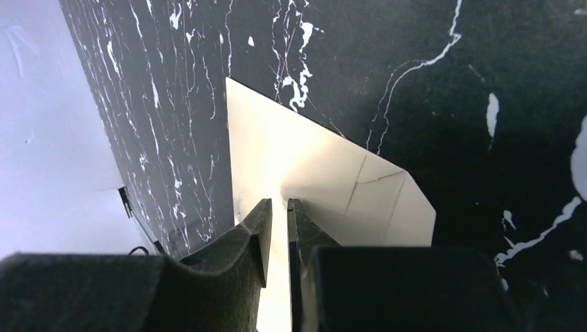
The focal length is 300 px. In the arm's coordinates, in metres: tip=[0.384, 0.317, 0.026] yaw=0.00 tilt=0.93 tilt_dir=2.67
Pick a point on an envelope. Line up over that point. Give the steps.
Envelope: at (294, 162)
Spot straight below the gripper: (293, 197)
Gap right in the image ≈ 0.002 m
Gap up in the image ≈ 0.021 m
Image right, in the arm's axes = (cos(yaw), sin(yaw)) = (cos(0.00), sin(0.00)) = (1.000, 0.000)
Image up, in the arm's axes = (-sin(yaw), cos(yaw)) = (0.000, 1.000)
Move = gap right * image right + gap up * image up = 0.002 * (1.000, 0.000) + 0.021 * (0.000, 1.000) = (0.002, 0.021) m
Target = tip + move = (0.384, 0.317) + (0.002, 0.021) = (0.386, 0.338) m
Distance to move = sqrt(0.002^2 + 0.021^2) = 0.021 m
Lined up before the move (within 0.02 m)? 0.021 >= 0.02, so no
